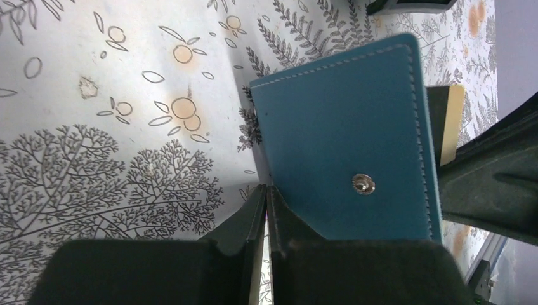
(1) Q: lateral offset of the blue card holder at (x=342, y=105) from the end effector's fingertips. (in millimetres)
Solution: Approximately 30 millimetres to the right.
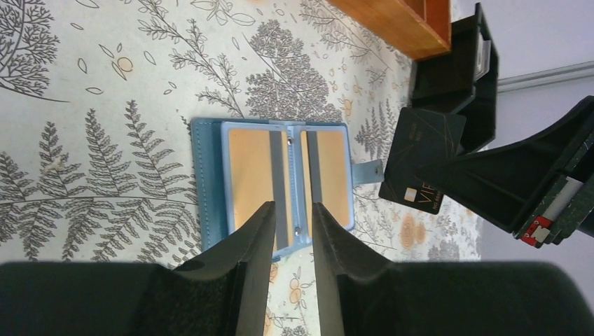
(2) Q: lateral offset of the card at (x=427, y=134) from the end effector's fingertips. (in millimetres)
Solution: Approximately 112 millimetres to the right.
